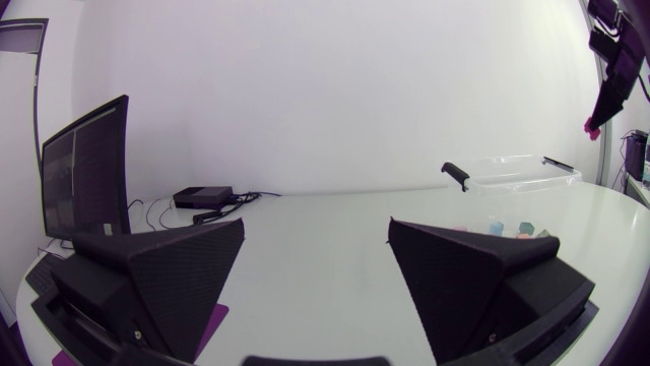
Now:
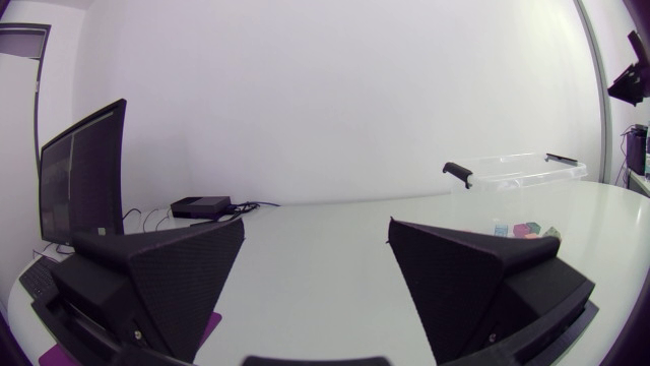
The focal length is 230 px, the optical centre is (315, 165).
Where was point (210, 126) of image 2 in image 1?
[212, 117]
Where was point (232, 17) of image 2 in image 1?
[233, 8]
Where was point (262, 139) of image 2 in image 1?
[264, 130]
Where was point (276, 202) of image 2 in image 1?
[278, 192]
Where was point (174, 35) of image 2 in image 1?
[175, 25]
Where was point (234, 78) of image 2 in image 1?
[236, 69]
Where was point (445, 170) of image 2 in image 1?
[443, 169]
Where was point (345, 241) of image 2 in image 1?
[345, 233]
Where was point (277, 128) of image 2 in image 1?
[279, 119]
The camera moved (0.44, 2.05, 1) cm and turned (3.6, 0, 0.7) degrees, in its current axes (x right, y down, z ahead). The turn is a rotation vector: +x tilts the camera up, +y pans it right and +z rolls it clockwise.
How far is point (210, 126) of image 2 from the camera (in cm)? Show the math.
In image 1: (212, 117)
Lens distortion: too large to triangulate
Estimated depth: about 86.3 cm
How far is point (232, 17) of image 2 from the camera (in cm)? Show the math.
In image 1: (233, 8)
Lens distortion: too large to triangulate
Estimated depth: about 76.9 cm
